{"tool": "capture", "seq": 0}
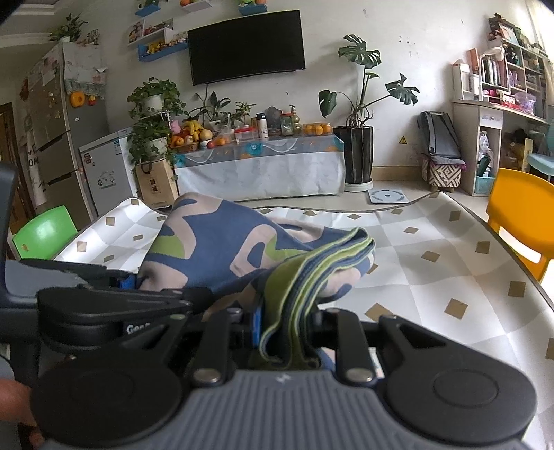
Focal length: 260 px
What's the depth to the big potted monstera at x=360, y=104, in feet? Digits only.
5.5

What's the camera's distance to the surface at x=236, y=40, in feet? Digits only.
4.9

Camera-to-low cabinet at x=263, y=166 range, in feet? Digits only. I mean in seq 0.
5.7

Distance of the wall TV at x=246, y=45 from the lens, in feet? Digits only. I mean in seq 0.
5.0

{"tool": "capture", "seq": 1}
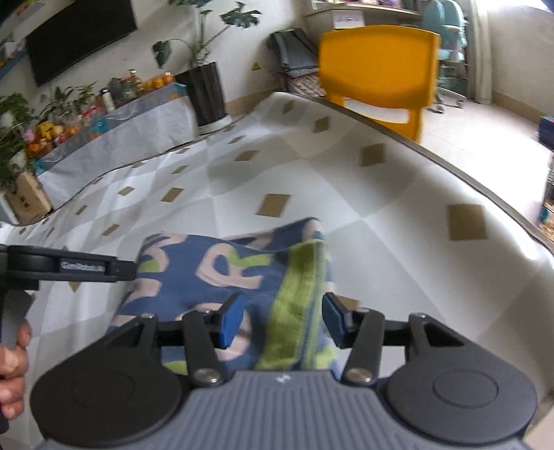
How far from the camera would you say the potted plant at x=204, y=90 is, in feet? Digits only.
4.5

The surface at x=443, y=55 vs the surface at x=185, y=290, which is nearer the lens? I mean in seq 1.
surface at x=185, y=290

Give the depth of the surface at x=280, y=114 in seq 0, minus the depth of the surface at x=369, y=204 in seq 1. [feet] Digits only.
4.9

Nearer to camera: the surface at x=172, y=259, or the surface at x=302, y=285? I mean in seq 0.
surface at x=302, y=285

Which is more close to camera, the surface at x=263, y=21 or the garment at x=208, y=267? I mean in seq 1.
garment at x=208, y=267

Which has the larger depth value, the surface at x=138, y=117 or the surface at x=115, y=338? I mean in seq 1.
surface at x=138, y=117

